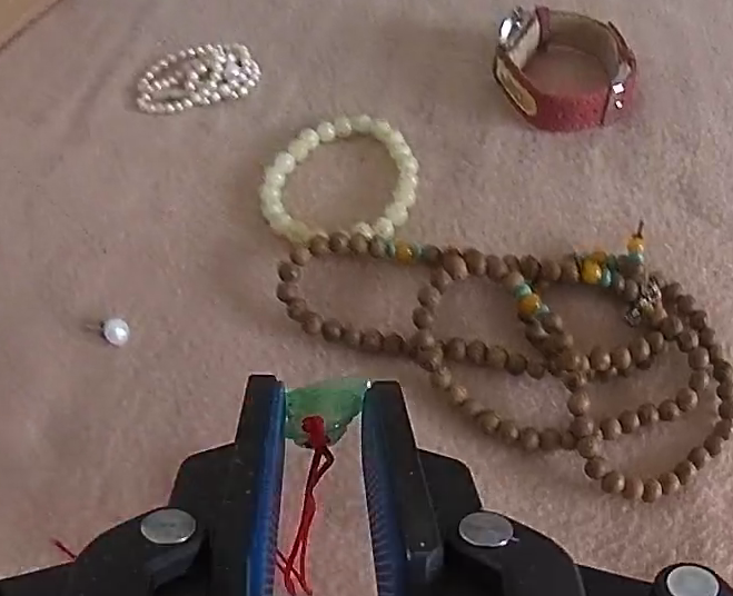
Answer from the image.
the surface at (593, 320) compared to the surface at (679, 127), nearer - The surface at (593, 320)
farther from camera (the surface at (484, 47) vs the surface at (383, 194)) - The surface at (484, 47)
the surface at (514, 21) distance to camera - 25.4 centimetres
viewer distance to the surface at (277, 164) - 24.6 centimetres
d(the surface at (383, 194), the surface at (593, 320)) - 8.6 centimetres
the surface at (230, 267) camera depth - 23.0 centimetres
